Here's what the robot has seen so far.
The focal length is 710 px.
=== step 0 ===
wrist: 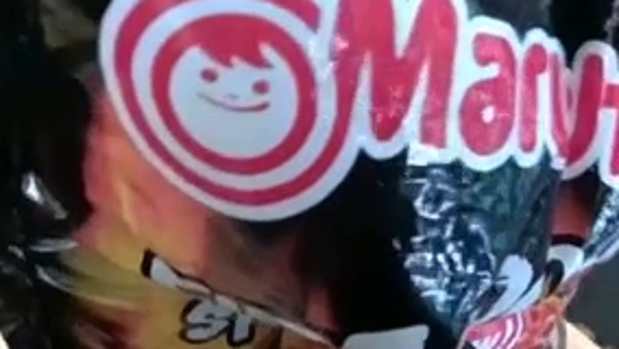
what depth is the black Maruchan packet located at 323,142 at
0.078 m
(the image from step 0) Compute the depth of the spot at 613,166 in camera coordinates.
0.092 m
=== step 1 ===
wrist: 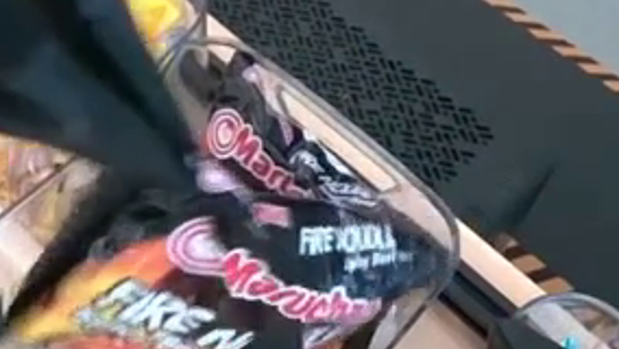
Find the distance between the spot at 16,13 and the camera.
0.170 m
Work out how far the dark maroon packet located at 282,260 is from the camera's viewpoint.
0.297 m
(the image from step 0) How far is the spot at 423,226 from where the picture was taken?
0.082 m
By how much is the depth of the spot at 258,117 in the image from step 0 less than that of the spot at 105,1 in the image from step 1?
0.112 m
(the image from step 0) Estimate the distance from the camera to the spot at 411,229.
0.081 m
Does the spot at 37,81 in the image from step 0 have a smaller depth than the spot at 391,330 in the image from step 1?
yep
